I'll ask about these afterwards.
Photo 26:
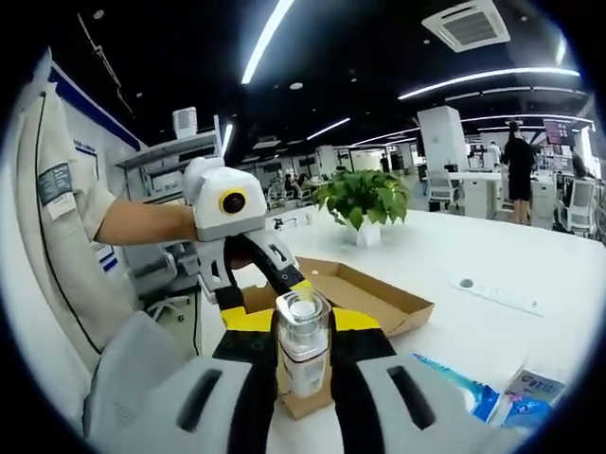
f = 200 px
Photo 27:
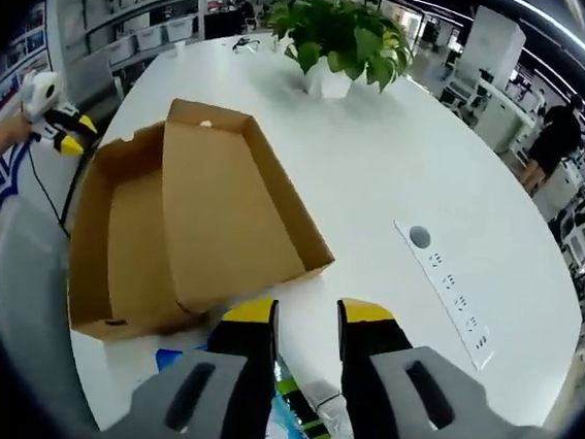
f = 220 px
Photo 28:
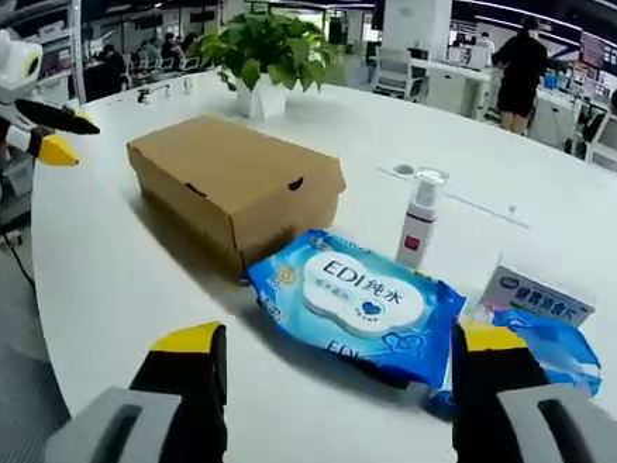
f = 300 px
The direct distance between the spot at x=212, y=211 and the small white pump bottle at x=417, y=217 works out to 0.189 m.
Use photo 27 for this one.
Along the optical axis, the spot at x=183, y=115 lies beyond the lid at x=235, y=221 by 0.052 m.
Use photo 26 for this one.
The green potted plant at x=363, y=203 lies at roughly 0.677 m from the camera.
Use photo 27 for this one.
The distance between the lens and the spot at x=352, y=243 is 0.289 m.
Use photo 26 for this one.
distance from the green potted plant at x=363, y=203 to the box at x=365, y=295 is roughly 0.357 m
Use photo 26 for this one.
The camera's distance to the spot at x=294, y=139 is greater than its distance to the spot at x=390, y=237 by 4.929 m.
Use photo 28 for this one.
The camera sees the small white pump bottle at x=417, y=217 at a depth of 0.259 m.
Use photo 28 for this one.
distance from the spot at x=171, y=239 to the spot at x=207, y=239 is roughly 0.080 m
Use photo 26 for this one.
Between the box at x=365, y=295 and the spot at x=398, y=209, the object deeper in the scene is the spot at x=398, y=209.
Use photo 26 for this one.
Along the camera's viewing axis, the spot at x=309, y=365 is 0.105 m out.
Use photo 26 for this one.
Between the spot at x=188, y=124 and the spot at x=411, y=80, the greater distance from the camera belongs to the spot at x=411, y=80.
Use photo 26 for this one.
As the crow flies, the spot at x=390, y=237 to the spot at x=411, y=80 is 3.678 m.
